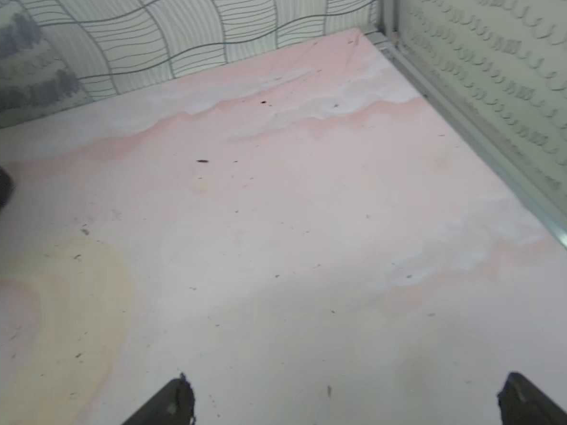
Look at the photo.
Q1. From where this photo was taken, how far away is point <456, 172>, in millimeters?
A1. Somewhere near 235 mm.

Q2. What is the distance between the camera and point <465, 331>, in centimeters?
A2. The depth is 16.6 cm.

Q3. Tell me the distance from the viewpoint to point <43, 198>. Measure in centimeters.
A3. I'd estimate 31.9 cm.

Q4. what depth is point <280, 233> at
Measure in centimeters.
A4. About 23.8 cm from the camera.

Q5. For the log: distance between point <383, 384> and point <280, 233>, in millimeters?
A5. Close to 116 mm.

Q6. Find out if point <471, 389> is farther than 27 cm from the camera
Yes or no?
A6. no

